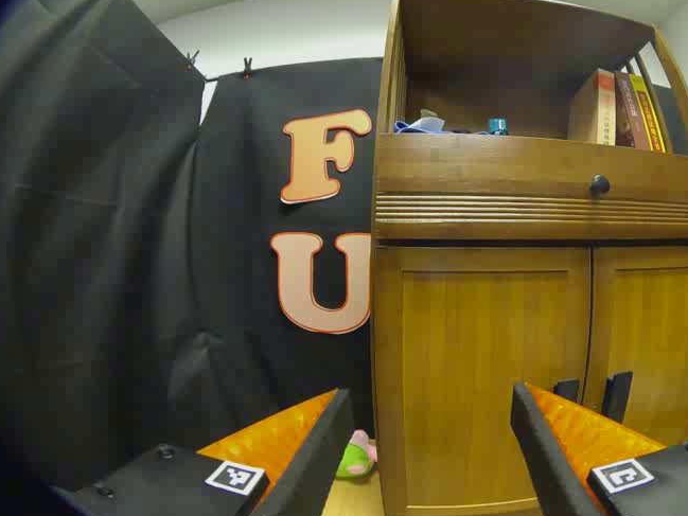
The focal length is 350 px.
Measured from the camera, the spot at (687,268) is 26.1 cm away.
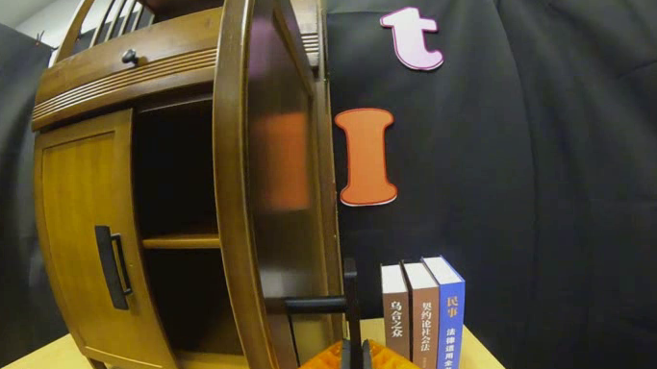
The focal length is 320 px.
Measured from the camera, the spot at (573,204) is 68.8 cm away.
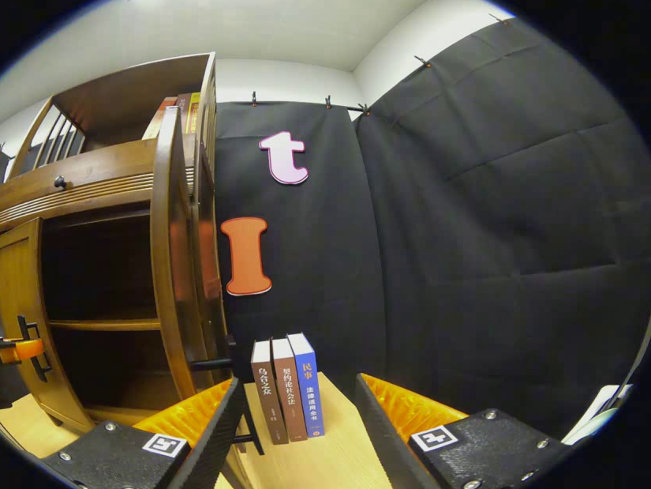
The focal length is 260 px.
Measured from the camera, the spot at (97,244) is 63.0 cm away.
